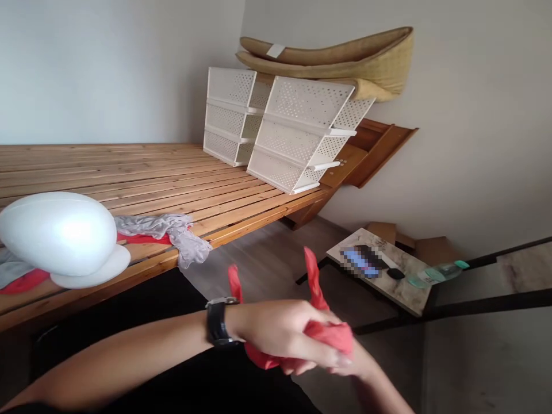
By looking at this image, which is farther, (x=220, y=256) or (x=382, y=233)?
(x=382, y=233)

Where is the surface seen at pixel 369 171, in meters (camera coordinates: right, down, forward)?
(0.596, -0.304, 1.268)

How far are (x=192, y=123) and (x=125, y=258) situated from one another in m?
1.544

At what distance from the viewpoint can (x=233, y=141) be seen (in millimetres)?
1150

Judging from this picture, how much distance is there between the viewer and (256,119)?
1313 millimetres

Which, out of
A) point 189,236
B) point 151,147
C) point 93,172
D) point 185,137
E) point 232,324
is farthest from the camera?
point 185,137

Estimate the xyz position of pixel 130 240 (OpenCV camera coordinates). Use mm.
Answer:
(-479, 146, 523)

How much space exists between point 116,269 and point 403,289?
1033mm

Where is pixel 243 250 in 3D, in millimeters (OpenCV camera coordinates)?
(-230, 400, 1212)

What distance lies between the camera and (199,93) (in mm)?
1359

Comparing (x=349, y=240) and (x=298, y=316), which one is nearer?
(x=298, y=316)

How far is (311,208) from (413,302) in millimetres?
781

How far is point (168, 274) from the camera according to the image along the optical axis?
0.570 m

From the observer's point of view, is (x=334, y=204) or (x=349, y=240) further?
(x=334, y=204)

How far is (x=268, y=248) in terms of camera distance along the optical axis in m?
1.309

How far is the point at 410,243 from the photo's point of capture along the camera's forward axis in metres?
1.346

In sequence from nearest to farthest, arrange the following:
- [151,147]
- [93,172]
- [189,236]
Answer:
1. [189,236]
2. [93,172]
3. [151,147]

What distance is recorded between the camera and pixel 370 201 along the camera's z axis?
5.457ft

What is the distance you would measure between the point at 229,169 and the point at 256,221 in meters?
0.597

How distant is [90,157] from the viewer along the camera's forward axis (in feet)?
2.909

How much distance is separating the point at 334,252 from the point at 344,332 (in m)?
0.672

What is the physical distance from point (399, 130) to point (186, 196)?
1261 mm

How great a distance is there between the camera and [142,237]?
0.536m
